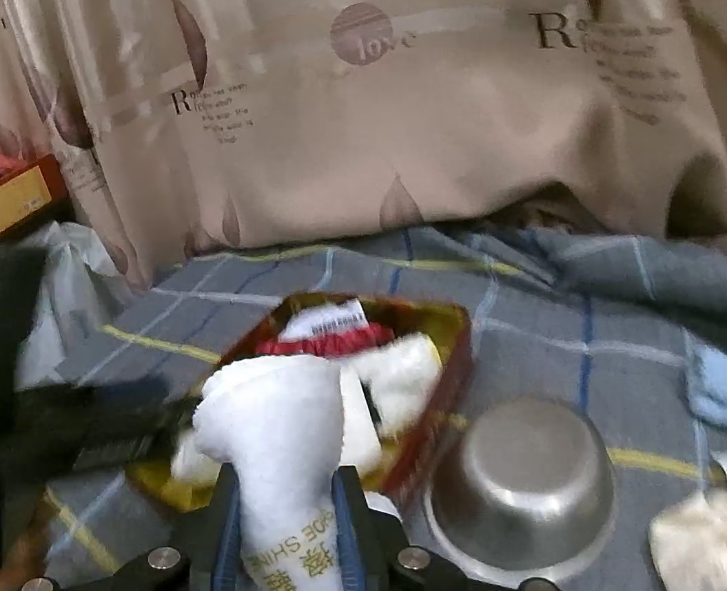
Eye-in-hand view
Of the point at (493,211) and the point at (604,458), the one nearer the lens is the point at (604,458).
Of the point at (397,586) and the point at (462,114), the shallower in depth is the point at (397,586).
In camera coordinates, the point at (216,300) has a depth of 0.537 meters.
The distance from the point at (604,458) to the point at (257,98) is 0.496 meters.
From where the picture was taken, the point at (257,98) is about 0.469 meters away.
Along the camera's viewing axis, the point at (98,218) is 0.664 meters out.
